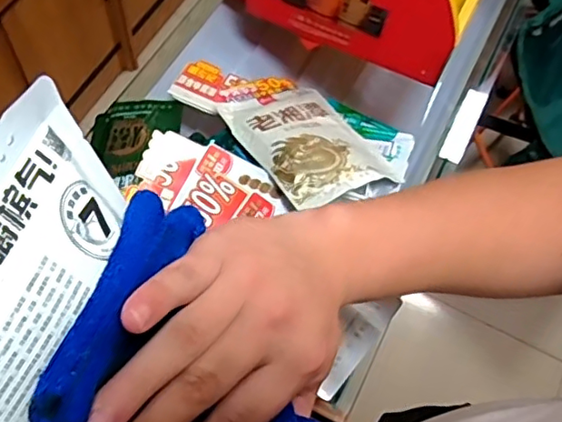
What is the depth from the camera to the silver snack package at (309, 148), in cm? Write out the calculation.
Edges: (218, 104), (400, 180)
Actual size across the line of sight ≈ 24.3 cm
Apparent size = sqrt((400 - 218)^2 + (180 - 104)^2) = 197 px
Focal length ≈ 580 px
Distance from the camera = focal length * actual size / apparent size = 580 * 24.3 / 197 = 71.5 cm
